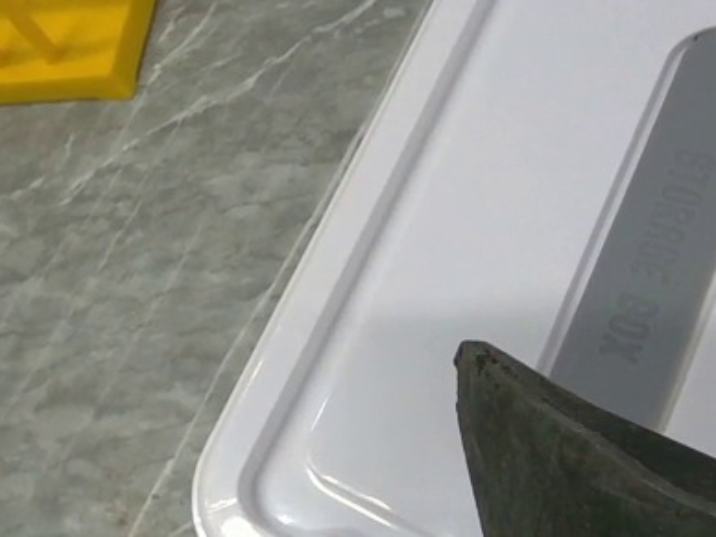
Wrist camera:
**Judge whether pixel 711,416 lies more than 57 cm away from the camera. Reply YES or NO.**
NO

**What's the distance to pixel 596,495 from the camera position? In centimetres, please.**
It's roughly 9.2 cm from the lens.

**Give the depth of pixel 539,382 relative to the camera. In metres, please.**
0.121 m, roughly.

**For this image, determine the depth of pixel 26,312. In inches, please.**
Looks like 12.7 in.

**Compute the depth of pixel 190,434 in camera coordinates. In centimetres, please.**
Depth: 28.5 cm.

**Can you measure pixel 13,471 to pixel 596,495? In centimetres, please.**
Estimated: 26.2 cm.

